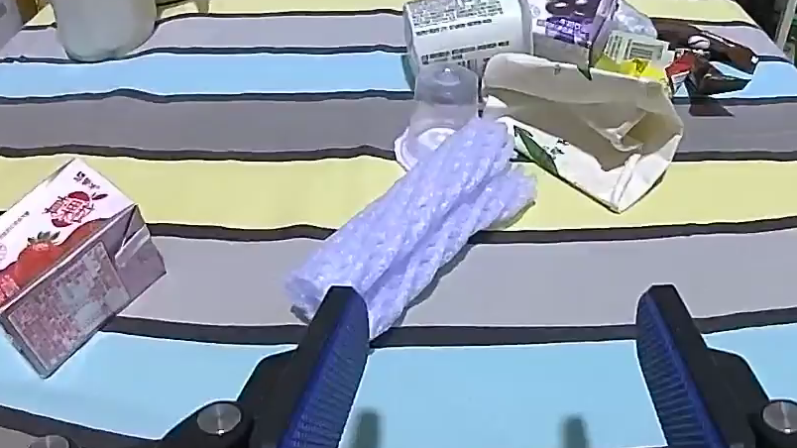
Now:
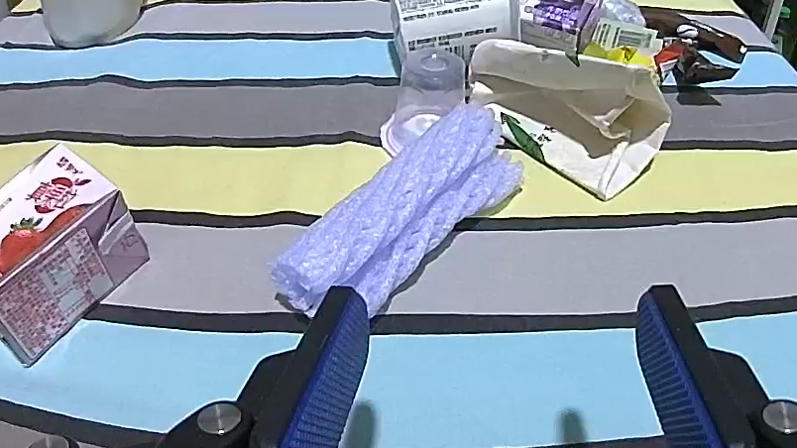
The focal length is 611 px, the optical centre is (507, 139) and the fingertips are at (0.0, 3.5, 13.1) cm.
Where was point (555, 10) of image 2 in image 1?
[567, 23]
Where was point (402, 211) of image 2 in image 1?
[416, 226]
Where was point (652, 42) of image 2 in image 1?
[664, 53]
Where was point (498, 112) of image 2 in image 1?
[511, 125]
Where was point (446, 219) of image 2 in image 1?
[460, 232]
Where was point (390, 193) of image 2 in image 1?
[404, 208]
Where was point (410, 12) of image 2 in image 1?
[423, 26]
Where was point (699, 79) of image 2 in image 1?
[711, 90]
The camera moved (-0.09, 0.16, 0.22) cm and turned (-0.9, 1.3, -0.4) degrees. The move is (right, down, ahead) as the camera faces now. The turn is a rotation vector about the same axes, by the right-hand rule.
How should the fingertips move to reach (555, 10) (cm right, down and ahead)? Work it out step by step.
Same point in image 1: (567, 23)
Lens distortion: small
With the camera's turn undone = (567, 23) rotated by (0.9, -1.3, 0.4) degrees = (554, 14)
Parallax in y = 14 − 10 = 4 px, too small to triangulate
Depth ≈ 31.2 cm
Right of the camera = (x − centre x) × depth ÷ focal length = (555 − 507) × 31.2 ÷ 611 = 2.5 cm
Down from the camera = (y − centre y) × depth ÷ focal length = (10 − 139) × 31.2 ÷ 611 = -6.6 cm
From the fingertips = (right, down, depth) − fingertips = (2.5, -6.6, 31.2) − (0.0, 3.5, 13.1) = (2.5, -10.1, 18.1) cm
Between the fingers? no
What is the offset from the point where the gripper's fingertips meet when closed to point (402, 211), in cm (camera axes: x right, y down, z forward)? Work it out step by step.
Same point in image 1: (416, 226)
Lens distortion: small
With the camera's turn undone = (416, 226) rotated by (0.9, -1.3, 0.4) degrees = (401, 216)
Parallax in y = 216 − 211 = 5 px, too small to triangulate
Depth ≈ 20.8 cm
Right of the camera = (x − centre x) × depth ÷ focal length = (402 − 507) × 20.8 ÷ 611 = -3.6 cm
Down from the camera = (y − centre y) × depth ÷ focal length = (211 − 139) × 20.8 ÷ 611 = 2.5 cm
From the fingertips = (right, down, depth) − fingertips = (-3.6, 2.5, 20.8) − (0.0, 3.5, 13.1) = (-3.6, -1.0, 7.7) cm
Between the fingers? no
